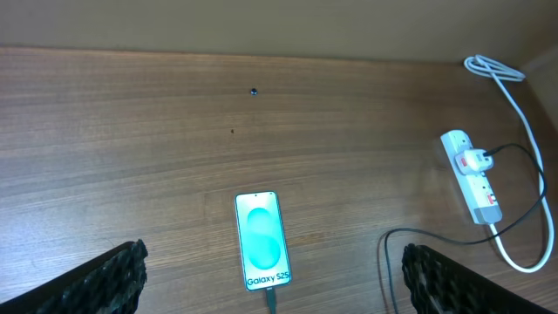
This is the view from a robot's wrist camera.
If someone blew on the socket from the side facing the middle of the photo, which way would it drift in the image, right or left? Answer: right
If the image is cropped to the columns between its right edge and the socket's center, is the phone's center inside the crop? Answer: no
